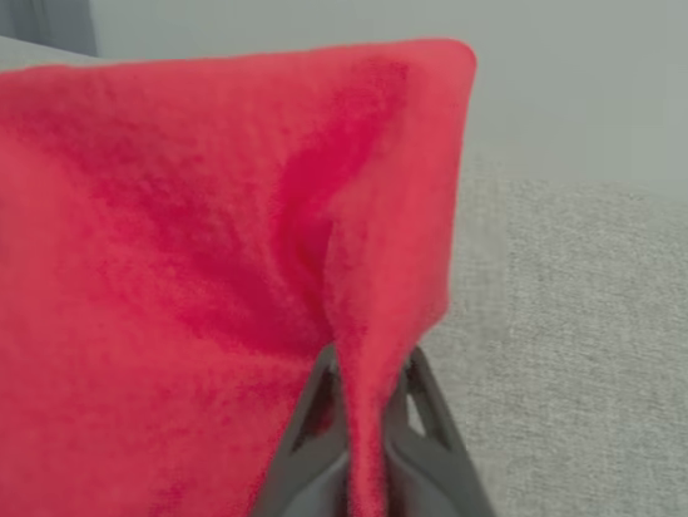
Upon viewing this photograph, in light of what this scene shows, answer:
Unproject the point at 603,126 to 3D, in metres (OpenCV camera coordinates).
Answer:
(0.238, -0.120, 0.575)

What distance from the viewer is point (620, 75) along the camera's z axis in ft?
1.772

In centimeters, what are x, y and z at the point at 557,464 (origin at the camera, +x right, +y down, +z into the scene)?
(6.0, 5.8, 17.1)

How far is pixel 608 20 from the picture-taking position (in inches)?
20.04

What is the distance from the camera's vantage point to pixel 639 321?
0.219 metres

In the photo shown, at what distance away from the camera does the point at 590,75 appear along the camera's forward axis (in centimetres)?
54.3

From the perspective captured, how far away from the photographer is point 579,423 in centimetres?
18.2

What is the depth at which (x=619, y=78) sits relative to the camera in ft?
1.778

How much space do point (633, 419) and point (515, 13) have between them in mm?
411

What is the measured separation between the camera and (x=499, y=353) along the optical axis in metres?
0.193

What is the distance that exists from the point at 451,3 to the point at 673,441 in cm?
41.9

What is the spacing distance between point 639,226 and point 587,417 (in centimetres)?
11.8

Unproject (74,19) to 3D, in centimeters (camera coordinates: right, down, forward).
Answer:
(-23.9, -21.2, 56.6)

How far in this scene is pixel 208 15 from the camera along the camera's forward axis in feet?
1.804

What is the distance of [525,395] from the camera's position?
0.184 meters
